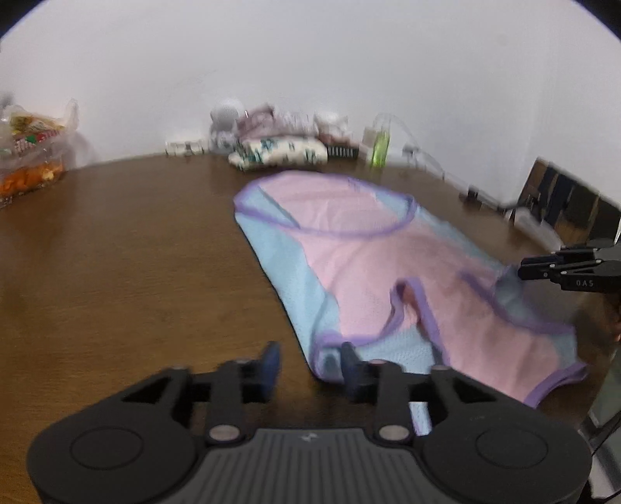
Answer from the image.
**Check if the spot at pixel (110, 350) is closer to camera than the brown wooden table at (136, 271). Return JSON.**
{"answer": true}

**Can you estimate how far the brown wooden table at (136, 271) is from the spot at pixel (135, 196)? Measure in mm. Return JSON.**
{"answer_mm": 211}

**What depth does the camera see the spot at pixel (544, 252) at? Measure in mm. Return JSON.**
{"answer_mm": 441}

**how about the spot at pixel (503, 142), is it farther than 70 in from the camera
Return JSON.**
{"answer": false}

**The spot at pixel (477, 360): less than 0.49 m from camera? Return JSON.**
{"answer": true}

